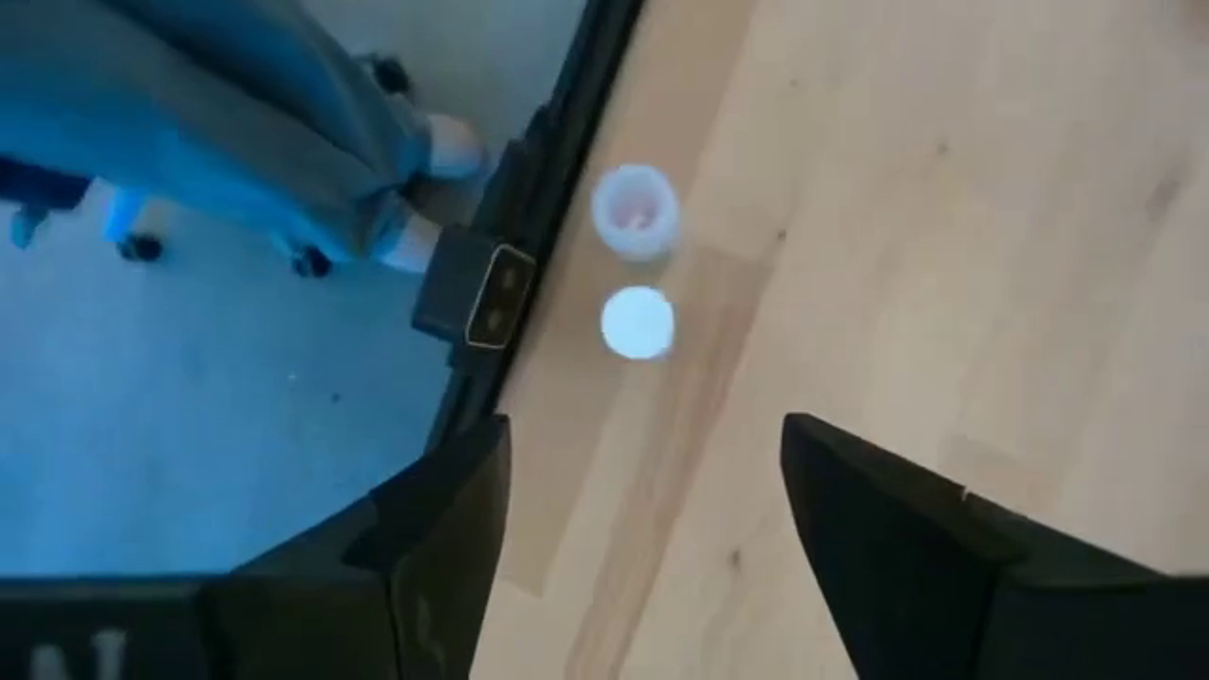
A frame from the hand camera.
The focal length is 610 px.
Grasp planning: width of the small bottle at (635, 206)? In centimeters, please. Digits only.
3.3
